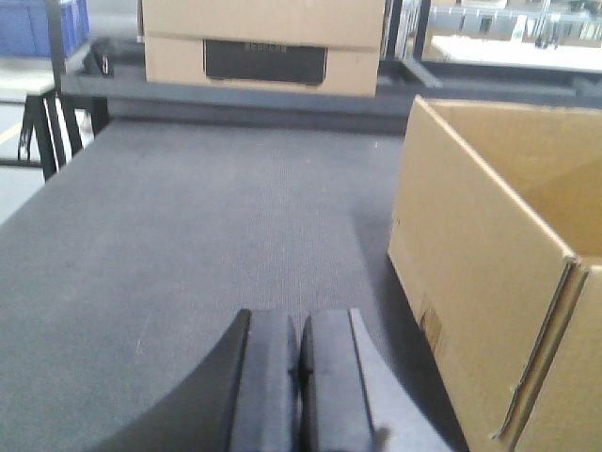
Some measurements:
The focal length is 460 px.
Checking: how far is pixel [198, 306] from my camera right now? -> 48.7 cm
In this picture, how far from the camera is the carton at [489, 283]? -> 32.2 cm
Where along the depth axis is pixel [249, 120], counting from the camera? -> 100.3 cm
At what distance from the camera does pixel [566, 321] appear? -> 24.6 cm
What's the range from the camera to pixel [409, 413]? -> 7.1 cm
